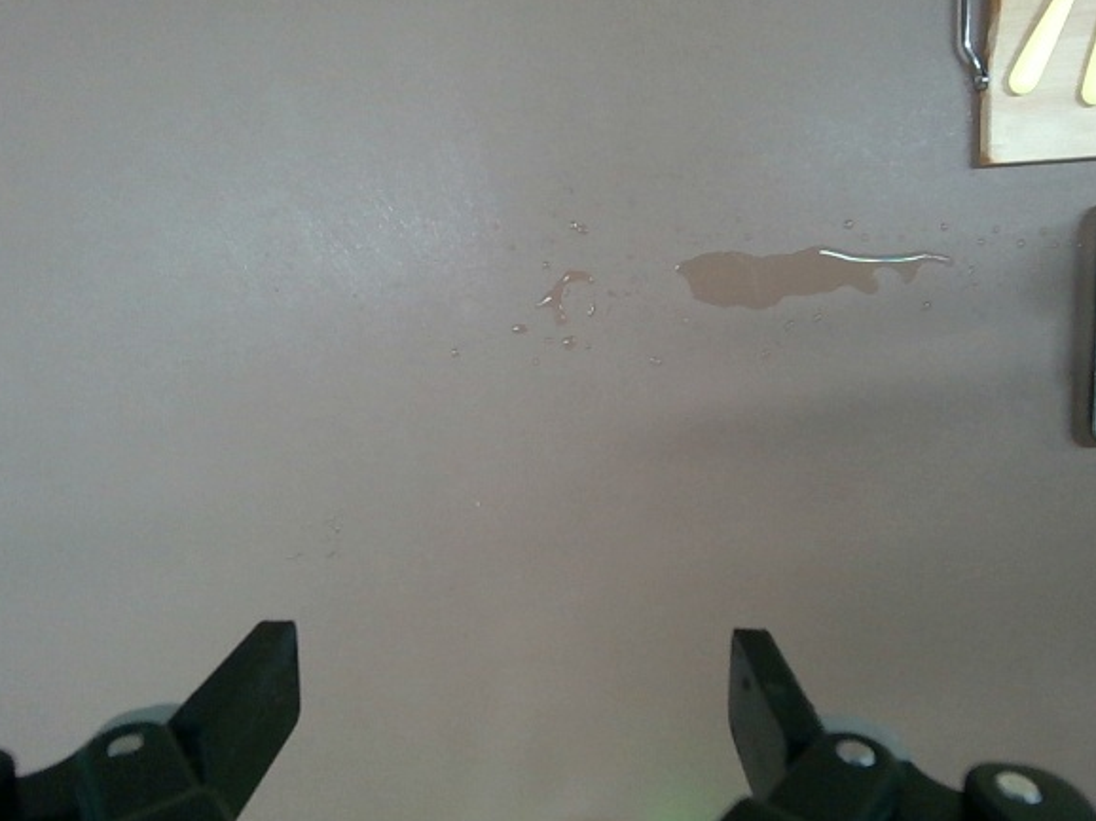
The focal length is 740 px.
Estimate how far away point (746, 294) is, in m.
0.610
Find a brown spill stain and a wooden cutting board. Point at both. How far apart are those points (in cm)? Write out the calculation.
Brown spill stain: at (727, 277), depth ~ 60.8 cm
Wooden cutting board: at (1045, 126), depth ~ 57.0 cm
Gap in the image plane ~ 26.7 cm
Depth gap = 60.8 - 57.0 = 3.8 cm
Total distance = sqrt(gap in the image plane**2 + depth gap**2) = sqrt(26.7**2 + 3.8**2) = 27.0 cm
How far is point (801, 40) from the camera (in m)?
0.574
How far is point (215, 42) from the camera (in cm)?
57.6
